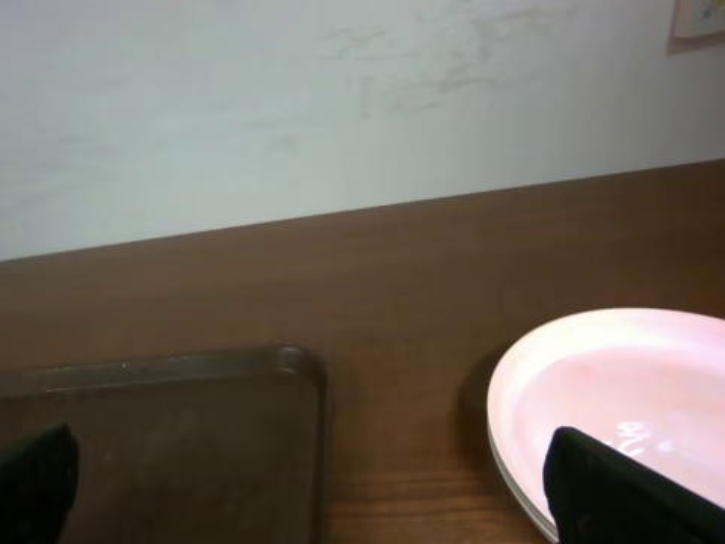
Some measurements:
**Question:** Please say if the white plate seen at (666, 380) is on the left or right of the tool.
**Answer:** Right, that's it.

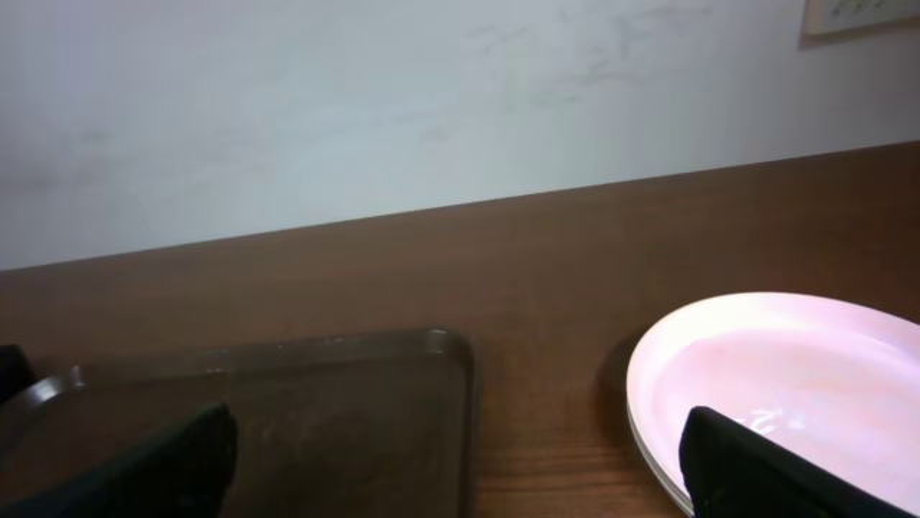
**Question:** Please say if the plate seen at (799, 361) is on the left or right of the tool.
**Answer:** Right, that's it.

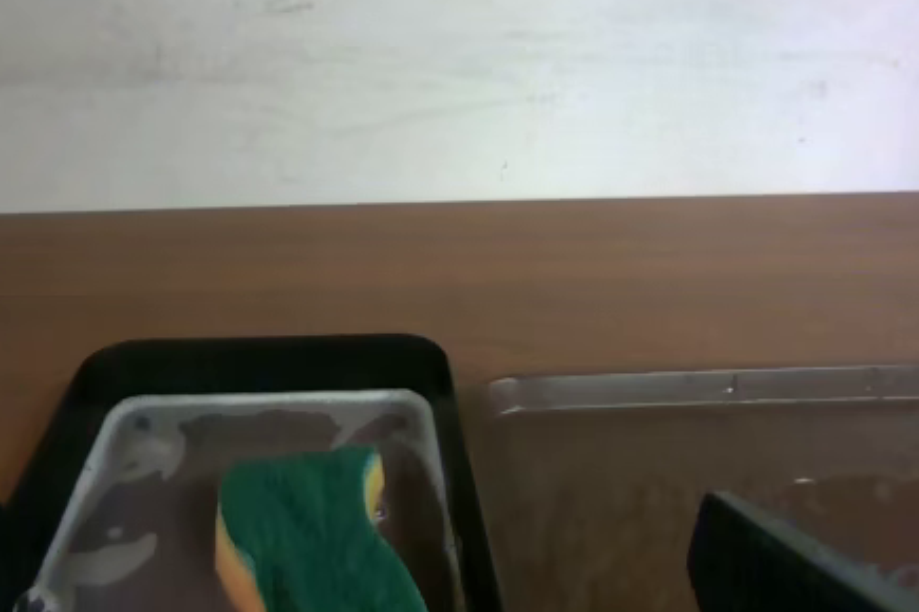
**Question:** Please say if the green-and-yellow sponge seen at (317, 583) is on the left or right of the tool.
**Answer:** Left, that's it.

